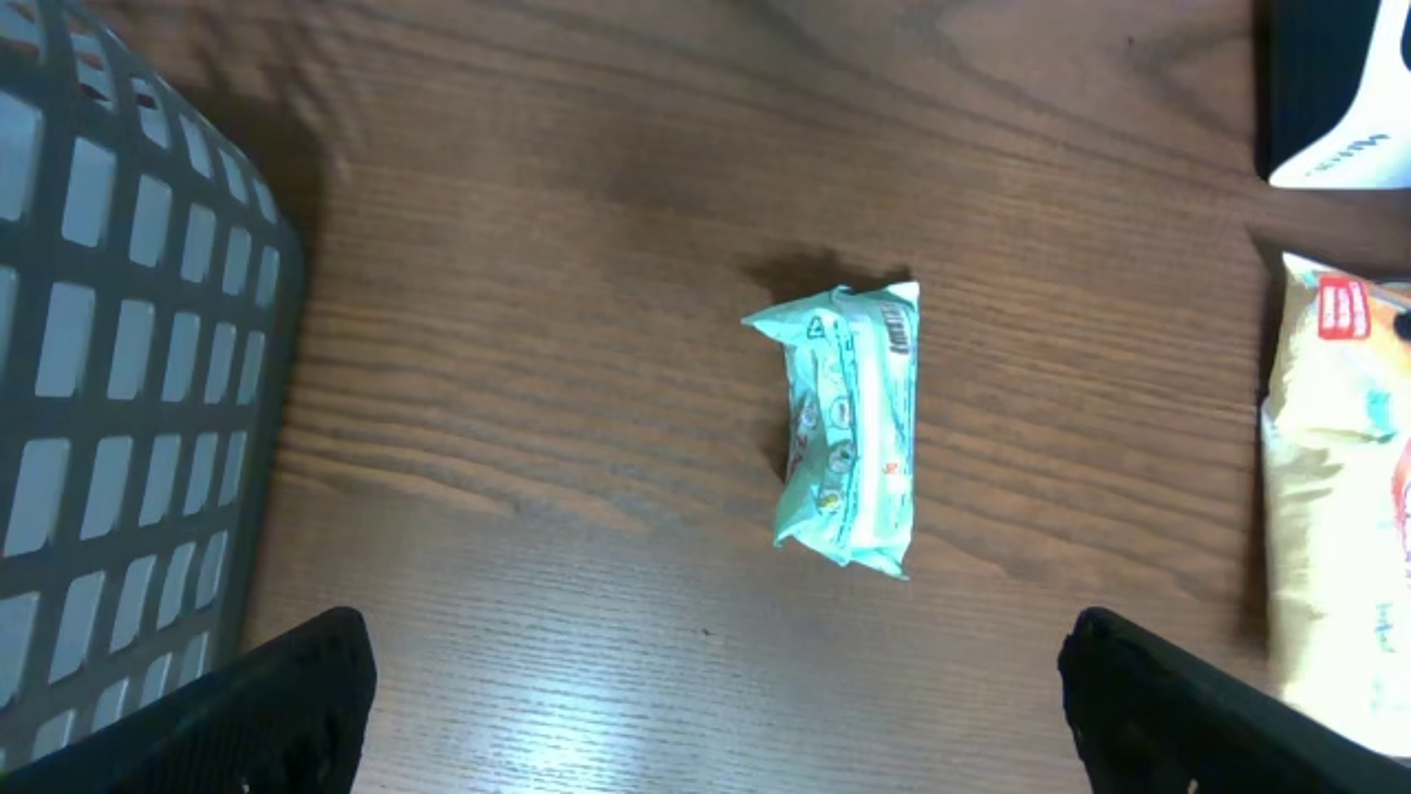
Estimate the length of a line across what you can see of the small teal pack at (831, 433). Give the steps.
Real span ≈ 10.6 cm
Edges: (831, 292), (831, 556)
Span in the image = 556 − 292 = 264 px
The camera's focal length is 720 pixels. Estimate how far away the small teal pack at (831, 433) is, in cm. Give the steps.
Distance from the camera = focal length × real span ÷ span in the image = 720 × 10.6 ÷ 264 = 28.9 cm
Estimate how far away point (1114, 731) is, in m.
0.080
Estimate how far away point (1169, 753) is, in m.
0.069
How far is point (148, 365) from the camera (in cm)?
20.2
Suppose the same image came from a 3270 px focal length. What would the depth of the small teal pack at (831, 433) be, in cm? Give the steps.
Distance from the camera = focal length × real span ÷ span in the image = 3270 × 10.6 ÷ 264 = 131.3 cm
